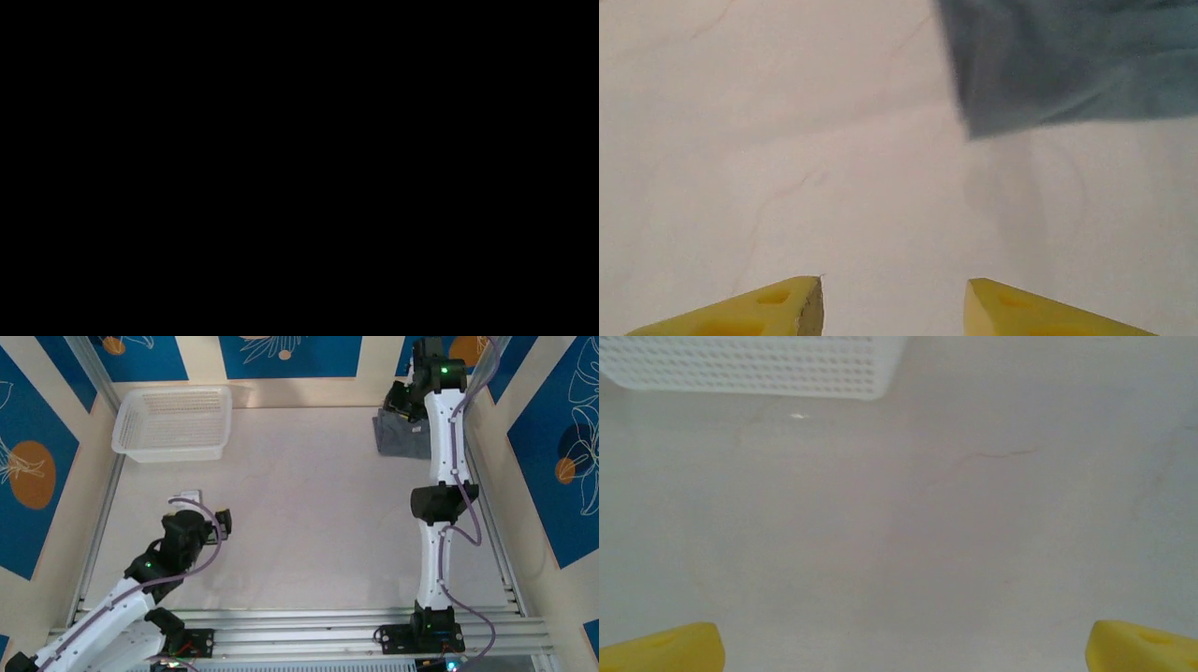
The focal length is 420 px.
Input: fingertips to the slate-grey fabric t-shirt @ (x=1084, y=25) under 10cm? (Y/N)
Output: N
